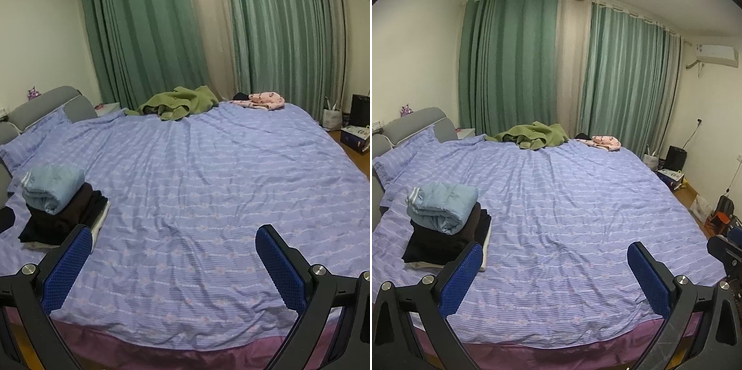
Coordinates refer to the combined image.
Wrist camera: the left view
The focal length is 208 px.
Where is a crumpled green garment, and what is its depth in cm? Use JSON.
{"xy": [180, 101], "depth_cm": 154.9}
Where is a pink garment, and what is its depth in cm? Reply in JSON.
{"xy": [265, 101], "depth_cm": 151.6}
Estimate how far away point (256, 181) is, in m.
0.78
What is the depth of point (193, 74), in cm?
233.3
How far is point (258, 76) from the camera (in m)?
2.15
